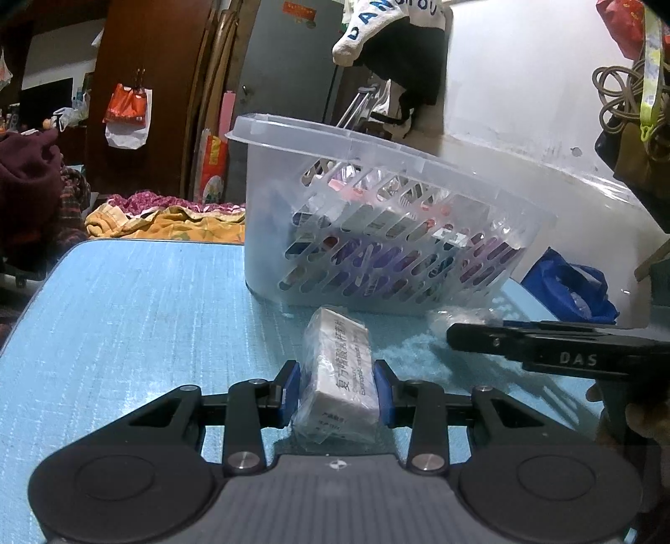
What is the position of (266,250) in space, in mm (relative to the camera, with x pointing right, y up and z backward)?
(-50, 34, -219)

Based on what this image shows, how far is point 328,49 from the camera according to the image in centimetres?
199.7

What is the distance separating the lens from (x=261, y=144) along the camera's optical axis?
160 millimetres

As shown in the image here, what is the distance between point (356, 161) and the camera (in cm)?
17.3

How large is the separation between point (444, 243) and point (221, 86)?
8.413ft

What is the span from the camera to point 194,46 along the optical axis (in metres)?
1.423

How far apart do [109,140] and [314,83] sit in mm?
1680

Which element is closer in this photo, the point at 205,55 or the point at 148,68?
the point at 148,68

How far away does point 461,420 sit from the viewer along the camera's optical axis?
0.091 m

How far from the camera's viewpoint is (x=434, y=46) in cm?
95.9

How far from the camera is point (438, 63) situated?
1.001 metres

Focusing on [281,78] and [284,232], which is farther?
[281,78]

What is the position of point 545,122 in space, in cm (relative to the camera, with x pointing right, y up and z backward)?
(62.6, 52.2, -66.0)

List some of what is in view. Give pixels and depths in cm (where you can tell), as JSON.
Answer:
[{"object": "white plastic-wrapped box", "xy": [341, 368], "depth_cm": 13.8}, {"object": "blue table", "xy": [126, 314], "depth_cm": 18.2}, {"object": "blue bag", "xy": [570, 289], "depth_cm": 62.9}, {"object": "clear slotted basket", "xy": [377, 142]}]

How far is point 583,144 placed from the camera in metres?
0.561

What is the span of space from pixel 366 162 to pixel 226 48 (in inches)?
103.95

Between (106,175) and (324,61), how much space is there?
6.370 feet

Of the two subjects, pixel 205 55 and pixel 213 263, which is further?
pixel 205 55
